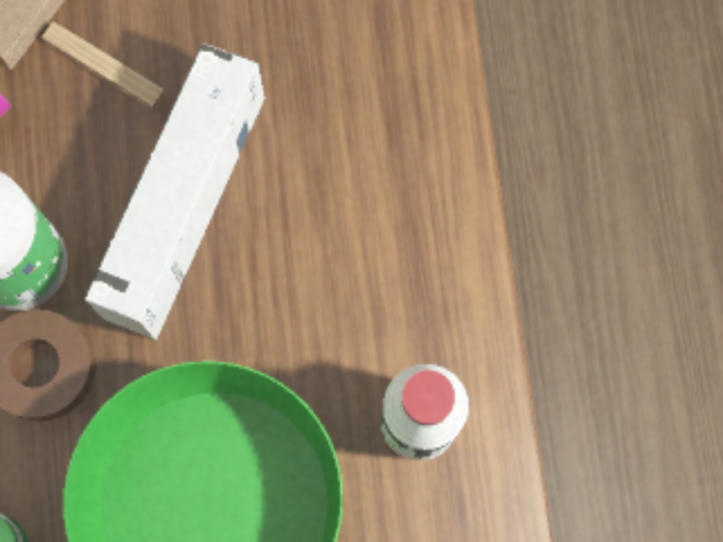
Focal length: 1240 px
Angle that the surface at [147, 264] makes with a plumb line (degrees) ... 90
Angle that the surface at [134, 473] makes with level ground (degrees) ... 0
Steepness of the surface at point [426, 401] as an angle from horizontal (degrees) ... 0
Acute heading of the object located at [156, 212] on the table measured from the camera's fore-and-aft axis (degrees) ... 22
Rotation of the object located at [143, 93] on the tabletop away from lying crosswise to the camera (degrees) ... 33
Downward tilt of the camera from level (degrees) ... 76
